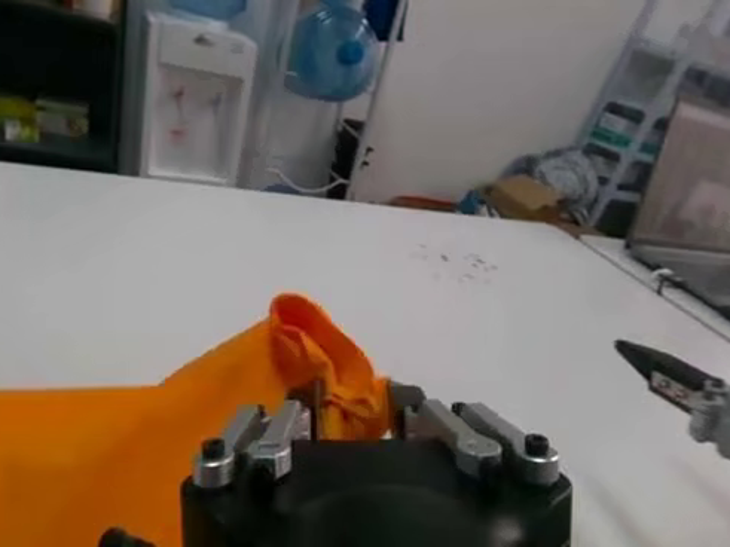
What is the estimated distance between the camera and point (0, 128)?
1398 millimetres

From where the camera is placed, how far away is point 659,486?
0.366 meters

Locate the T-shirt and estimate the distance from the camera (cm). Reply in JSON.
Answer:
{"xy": [34, 445], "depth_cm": 23.2}

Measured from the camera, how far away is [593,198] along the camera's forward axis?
2395mm

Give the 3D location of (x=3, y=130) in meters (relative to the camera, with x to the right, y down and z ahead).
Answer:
(-1.081, -0.429, 1.388)

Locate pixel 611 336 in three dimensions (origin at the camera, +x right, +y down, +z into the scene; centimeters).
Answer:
(27.6, 7.1, 56.1)

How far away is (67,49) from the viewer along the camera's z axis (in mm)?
1460

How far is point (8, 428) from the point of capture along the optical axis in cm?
23.5

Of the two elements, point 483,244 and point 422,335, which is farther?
point 483,244

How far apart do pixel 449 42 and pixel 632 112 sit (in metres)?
1.034

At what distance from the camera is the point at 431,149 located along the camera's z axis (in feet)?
7.387

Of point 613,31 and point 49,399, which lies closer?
point 49,399

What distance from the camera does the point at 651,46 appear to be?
2.379m

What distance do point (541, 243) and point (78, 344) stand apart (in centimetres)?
67.3

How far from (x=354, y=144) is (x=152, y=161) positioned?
0.747m

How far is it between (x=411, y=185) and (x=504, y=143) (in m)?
0.509

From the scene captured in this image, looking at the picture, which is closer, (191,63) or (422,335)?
(422,335)

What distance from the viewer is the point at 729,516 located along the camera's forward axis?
14.15 inches
